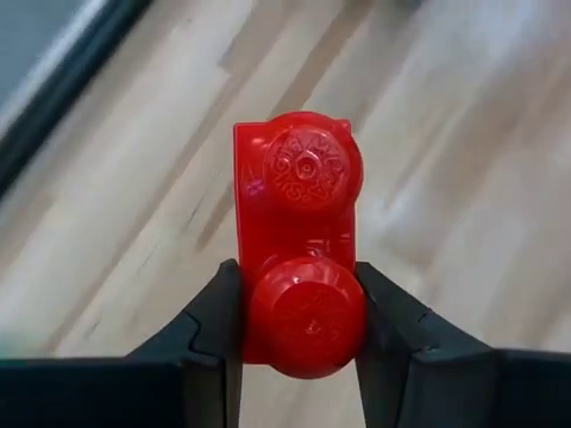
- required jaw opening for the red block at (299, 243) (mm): 28
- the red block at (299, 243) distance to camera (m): 0.094
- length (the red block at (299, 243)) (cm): 6.1
